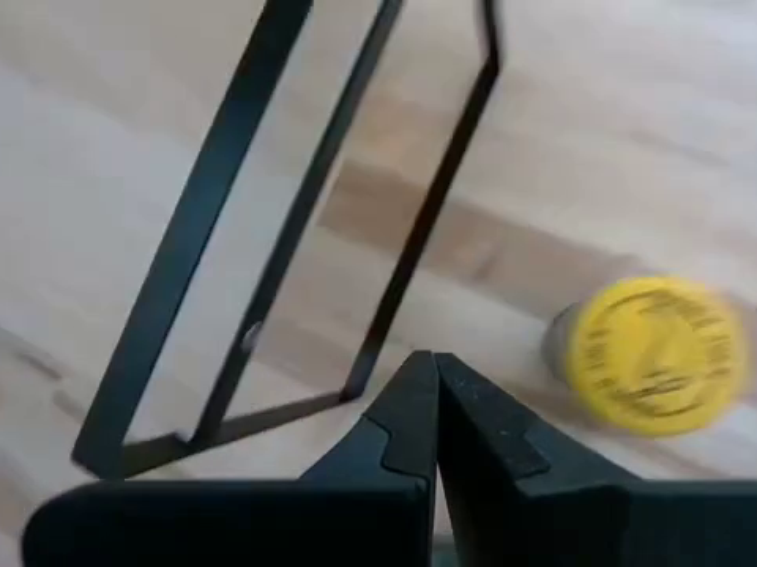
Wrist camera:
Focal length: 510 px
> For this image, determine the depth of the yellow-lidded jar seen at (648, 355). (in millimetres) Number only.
150
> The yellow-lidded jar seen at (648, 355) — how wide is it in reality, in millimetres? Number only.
53
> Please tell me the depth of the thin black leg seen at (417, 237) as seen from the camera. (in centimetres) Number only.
28.4
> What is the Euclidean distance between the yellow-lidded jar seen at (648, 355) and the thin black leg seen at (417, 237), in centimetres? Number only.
15.4
